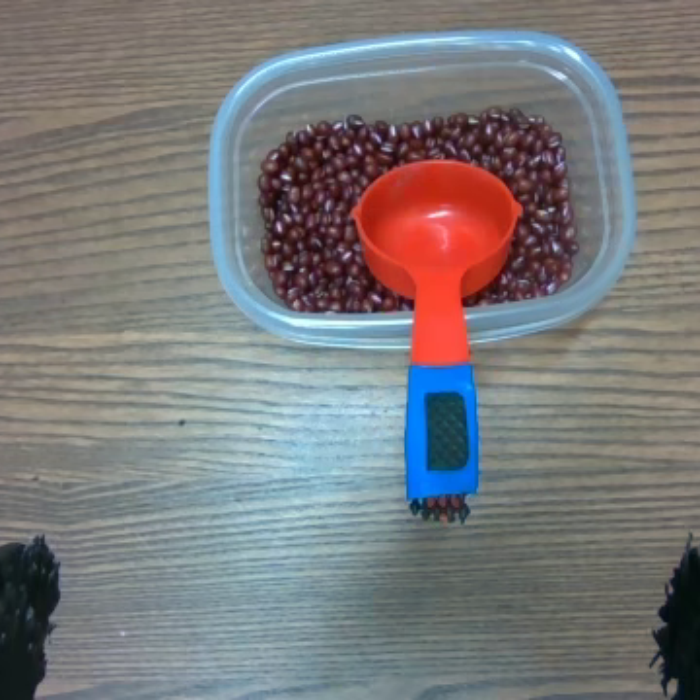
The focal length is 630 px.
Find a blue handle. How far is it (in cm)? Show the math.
Pixel: (440, 438)
Edges: (441, 368), (441, 494)
Apparent size = 494 - 368 = 126 px
True size ≈ 4.2 cm
Depth = focal length × true size / apparent size = 630 × 4.2 / 126 = 21.0 cm
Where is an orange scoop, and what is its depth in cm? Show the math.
Pixel: (436, 212)
Edges: (359, 233), (488, 281)
Apparent size = √((488 - 359)² + (281 - 233)²) = 138 px
True size ≈ 5.7 cm
Depth = focal length × true size / apparent size = 630 × 5.7 / 138 = 26.0 cm
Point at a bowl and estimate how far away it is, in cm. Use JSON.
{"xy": [419, 76], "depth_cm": 25.5}
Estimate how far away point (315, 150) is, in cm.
28.2
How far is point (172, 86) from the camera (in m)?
0.331
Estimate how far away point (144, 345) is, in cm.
31.0
